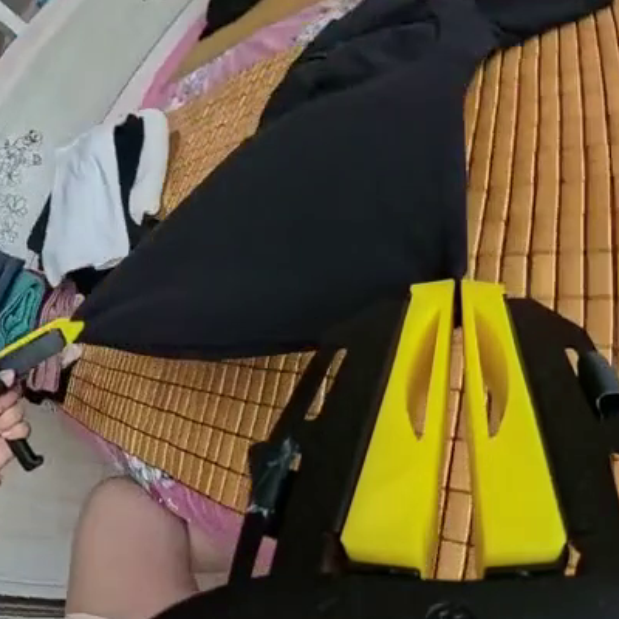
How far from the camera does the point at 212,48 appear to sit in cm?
126.2

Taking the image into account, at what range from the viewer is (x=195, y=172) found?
888mm

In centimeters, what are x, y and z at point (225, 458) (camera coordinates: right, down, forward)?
(-10.8, 17.6, 52.1)

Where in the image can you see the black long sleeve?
[327, 208]

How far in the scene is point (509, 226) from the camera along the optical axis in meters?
0.368

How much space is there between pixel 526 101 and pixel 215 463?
1.848ft

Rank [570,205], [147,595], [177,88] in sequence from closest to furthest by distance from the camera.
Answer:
[570,205]
[147,595]
[177,88]

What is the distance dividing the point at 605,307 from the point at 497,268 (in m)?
0.106

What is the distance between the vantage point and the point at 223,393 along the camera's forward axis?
56.2 centimetres

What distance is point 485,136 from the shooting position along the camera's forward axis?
1.400 ft

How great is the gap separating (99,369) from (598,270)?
34.87 inches

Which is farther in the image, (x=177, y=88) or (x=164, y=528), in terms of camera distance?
(x=177, y=88)

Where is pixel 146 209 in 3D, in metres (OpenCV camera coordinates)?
(-0.318, -0.181, 0.818)

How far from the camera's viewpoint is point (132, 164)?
0.820m

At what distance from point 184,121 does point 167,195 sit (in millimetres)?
293

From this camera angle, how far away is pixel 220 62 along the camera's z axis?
3.744ft

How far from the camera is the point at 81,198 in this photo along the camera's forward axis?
32.08 inches

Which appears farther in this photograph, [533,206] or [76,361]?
[76,361]
